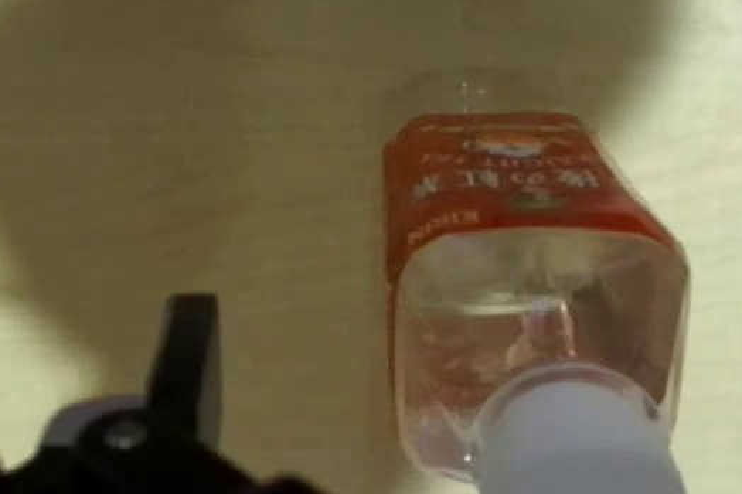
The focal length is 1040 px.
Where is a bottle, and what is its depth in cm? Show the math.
Position in the image: (535, 259)
Edges: (389, 314), (685, 312)
Size in pixels = √((685 - 389)² + (314 - 312)²) = 296 px
Real size ≈ 6.1 cm
Distance = focal length × real size / size in pixels = 1040 × 6.1 / 296 = 21.4 cm
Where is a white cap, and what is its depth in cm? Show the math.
Position in the image: (572, 464)
Edges: (472, 460), (673, 460)
Size in pixels = 673 - 472 = 201 px
Real size ≈ 3.4 cm
Distance = focal length × real size / size in pixels = 1040 × 3.4 / 201 = 17.6 cm
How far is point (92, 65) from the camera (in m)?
0.358
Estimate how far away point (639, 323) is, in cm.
20.7
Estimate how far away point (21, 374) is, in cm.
40.3
